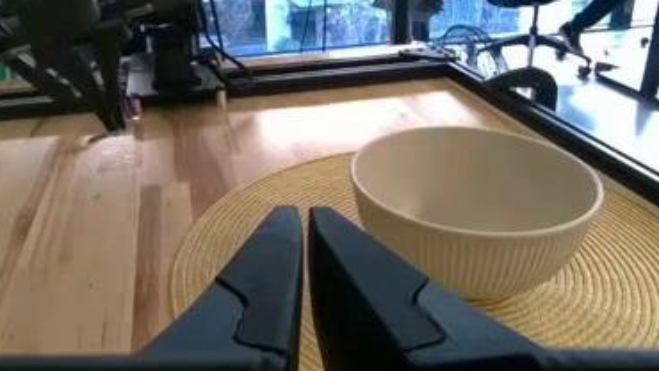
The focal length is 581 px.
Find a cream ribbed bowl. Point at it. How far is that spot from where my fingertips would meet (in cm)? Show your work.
Where the fingertips would meet: pixel (309, 229), depth ≈ 10.9 cm
Cream ribbed bowl: pixel (478, 209), depth ≈ 42.0 cm
Forward = object depth - fingertip depth = 42.0 - 10.9 = 31.1 cm
Right of the fingertips ≈ 15.3 cm
Down from the fingertips ≈ 3.9 cm
Total distance = √(forward² + right² + down²) = √(31.1² + 15.3² + 3.9²) = 34.9 cm
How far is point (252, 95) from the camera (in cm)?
74.5
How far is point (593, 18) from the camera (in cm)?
310.0
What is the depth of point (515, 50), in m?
3.52
